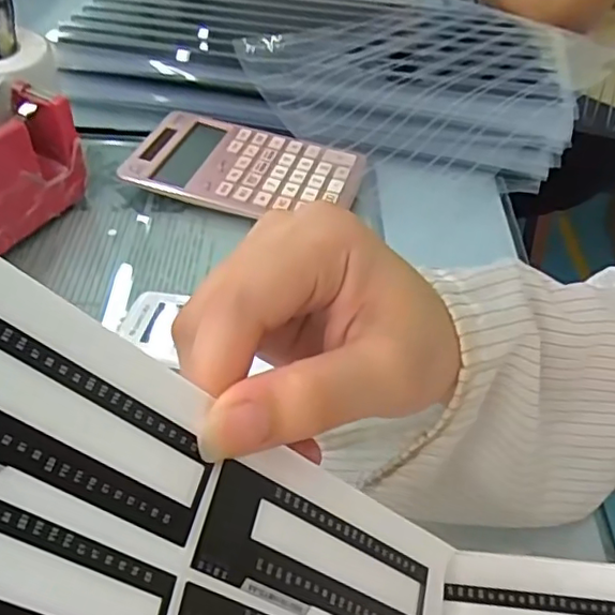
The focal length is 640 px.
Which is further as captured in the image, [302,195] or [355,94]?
[355,94]

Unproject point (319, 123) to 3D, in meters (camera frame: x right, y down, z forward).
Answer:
(0.010, -0.156, 0.547)

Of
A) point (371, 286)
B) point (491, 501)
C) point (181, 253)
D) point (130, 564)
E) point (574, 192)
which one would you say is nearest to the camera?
point (130, 564)

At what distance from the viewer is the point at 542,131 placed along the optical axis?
520 mm

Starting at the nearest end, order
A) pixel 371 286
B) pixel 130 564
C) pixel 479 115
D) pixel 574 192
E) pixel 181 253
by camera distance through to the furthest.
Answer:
pixel 130 564 < pixel 371 286 < pixel 181 253 < pixel 479 115 < pixel 574 192

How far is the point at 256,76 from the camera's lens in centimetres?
54.2

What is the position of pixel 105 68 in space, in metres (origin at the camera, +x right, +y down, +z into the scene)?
(-0.187, -0.221, 0.589)

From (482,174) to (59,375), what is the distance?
1.476 ft

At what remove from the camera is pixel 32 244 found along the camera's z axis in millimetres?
448

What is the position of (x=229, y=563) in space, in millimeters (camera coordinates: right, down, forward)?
(-20, 65, 158)

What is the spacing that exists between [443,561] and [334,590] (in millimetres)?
64

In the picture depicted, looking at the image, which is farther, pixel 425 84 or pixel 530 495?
pixel 425 84

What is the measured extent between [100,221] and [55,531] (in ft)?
1.24

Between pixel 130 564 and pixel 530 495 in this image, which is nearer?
pixel 130 564

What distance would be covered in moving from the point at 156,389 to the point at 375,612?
0.10 metres

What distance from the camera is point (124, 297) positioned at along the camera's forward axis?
1.373 feet

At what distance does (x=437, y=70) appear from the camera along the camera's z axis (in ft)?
1.83

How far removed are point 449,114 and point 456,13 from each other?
0.642 ft

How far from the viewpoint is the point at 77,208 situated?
19.14 inches

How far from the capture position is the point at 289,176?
0.50 meters

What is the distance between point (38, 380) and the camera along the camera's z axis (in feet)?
0.44

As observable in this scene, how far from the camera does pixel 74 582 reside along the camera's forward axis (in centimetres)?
12.9

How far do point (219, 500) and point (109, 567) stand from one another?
3.4 centimetres
